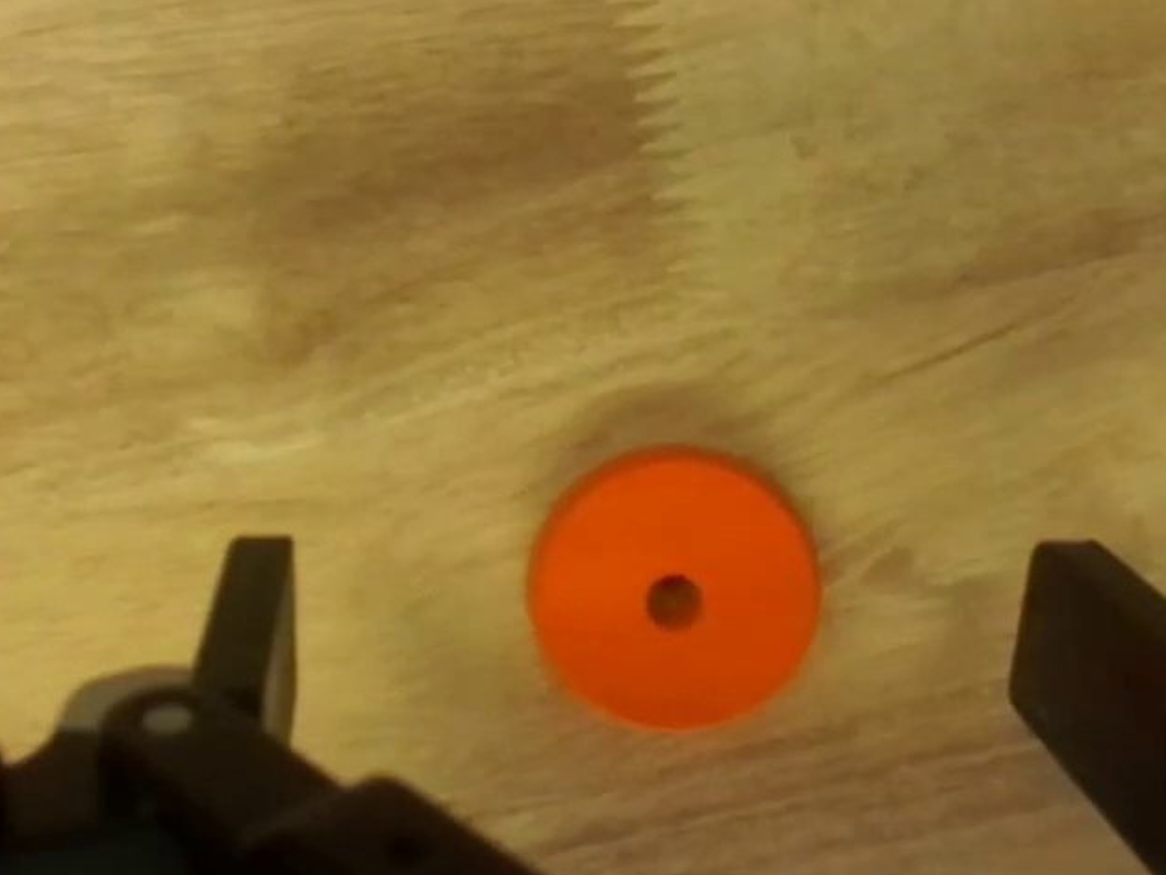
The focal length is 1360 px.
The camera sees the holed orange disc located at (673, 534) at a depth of 17.4 cm.
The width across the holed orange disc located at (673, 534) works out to 3.7 cm.
